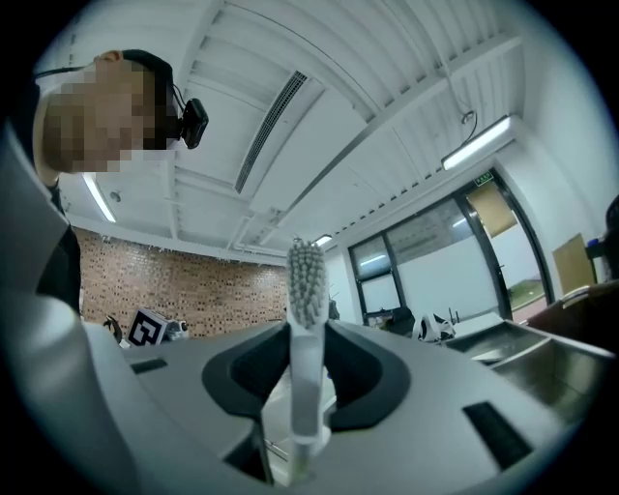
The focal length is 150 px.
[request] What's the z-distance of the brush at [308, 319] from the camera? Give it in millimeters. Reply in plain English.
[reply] In this image, the depth of the brush at [308, 319] is roughly 93 millimeters.
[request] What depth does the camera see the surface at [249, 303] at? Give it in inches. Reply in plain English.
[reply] From the viewpoint of this photo, the surface at [249, 303] is 131 inches away.
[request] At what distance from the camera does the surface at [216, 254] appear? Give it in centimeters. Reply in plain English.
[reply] The surface at [216, 254] lies at roughly 308 centimeters from the camera.
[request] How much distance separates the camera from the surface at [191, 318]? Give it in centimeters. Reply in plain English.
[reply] In this image, the depth of the surface at [191, 318] is roughly 247 centimeters.
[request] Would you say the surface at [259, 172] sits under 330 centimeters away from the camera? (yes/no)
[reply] Yes
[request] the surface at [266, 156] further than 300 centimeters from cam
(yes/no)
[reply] No
